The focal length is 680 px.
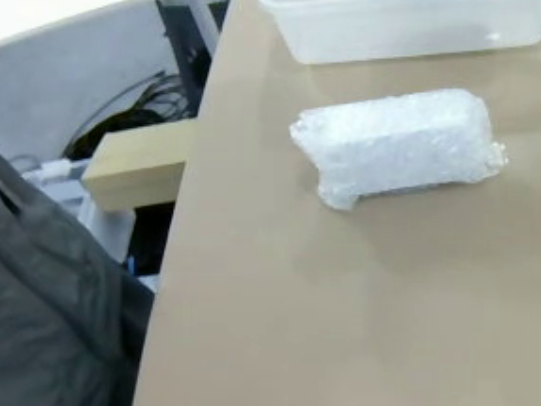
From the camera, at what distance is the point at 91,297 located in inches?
27.94

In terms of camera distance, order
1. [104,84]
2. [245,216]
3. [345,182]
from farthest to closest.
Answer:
[104,84] → [245,216] → [345,182]

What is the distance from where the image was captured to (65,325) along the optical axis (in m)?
0.662

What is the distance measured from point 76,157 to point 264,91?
148.2 centimetres

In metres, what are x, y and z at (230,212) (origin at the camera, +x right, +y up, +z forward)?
(-0.040, -0.009, 0.686)

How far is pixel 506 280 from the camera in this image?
0.553 meters

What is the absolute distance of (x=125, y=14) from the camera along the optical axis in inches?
111.30

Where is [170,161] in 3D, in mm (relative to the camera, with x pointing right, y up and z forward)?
(-257, 108, 1751)

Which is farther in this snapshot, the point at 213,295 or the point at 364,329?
the point at 213,295

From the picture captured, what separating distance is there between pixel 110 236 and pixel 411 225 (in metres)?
1.386

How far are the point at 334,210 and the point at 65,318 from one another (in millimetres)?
290

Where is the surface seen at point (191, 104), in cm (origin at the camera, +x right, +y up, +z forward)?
(-24.4, 29.8, 206.9)

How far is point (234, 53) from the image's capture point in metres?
0.853

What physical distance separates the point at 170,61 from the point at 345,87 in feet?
6.096

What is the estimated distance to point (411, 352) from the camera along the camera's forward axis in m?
0.536

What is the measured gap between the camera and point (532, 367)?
19.60 inches

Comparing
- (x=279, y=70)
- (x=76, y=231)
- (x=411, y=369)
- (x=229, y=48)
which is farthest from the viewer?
(x=229, y=48)

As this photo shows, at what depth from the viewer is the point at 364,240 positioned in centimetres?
61.8

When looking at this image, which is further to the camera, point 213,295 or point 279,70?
point 279,70

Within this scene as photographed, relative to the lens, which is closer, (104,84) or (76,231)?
(76,231)

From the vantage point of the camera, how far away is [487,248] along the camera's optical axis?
0.577m

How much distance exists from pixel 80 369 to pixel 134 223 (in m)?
1.230

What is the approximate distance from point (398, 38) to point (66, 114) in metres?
1.997
